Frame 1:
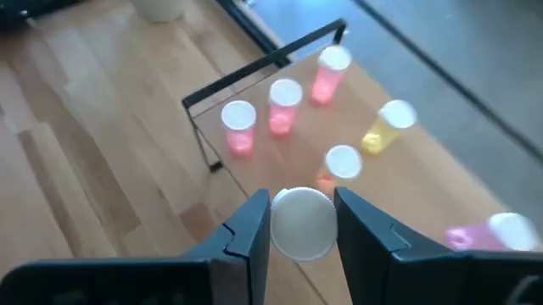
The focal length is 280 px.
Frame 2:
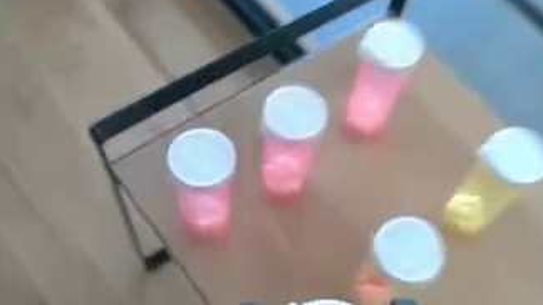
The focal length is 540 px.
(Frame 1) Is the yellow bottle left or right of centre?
right
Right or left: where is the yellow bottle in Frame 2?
right
